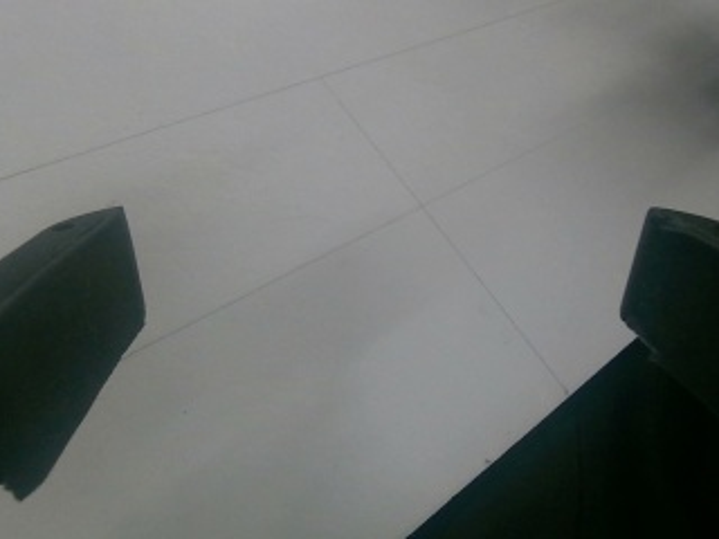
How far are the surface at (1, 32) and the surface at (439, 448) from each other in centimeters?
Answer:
Approximately 27.6 cm
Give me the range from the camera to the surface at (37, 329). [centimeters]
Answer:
Approximately 6.1 cm
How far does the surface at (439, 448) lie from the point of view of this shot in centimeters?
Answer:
Approximately 19.0 cm
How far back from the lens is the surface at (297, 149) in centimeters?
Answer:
Approximately 23.8 cm
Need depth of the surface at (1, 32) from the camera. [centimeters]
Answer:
Approximately 22.9 cm
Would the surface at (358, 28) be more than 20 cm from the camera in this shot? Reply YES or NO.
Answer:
YES
